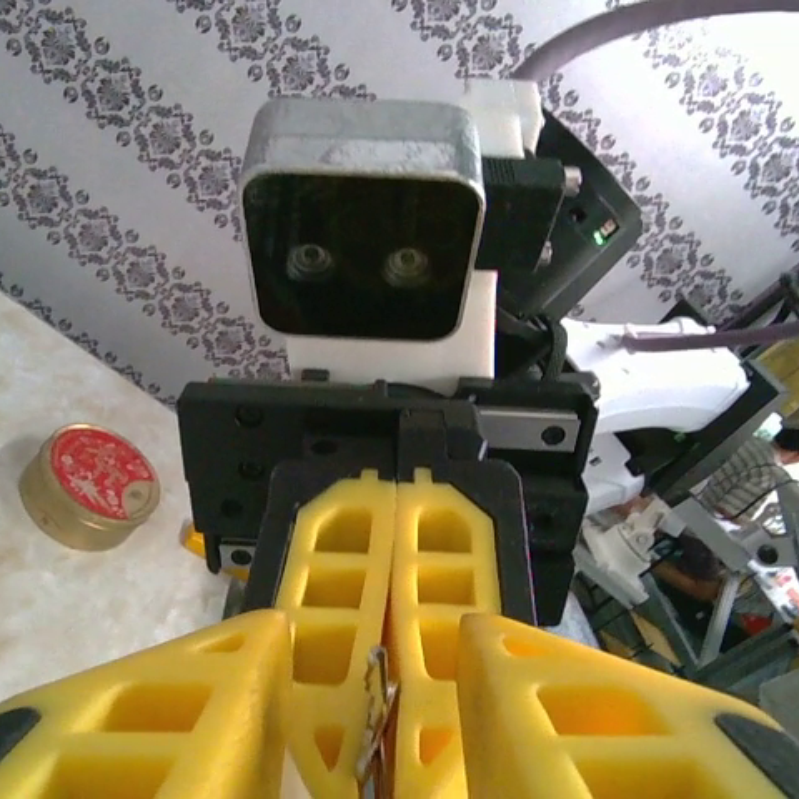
Depth aside, aligning with the key needs a move of 0.1 cm right and 1.9 cm down.
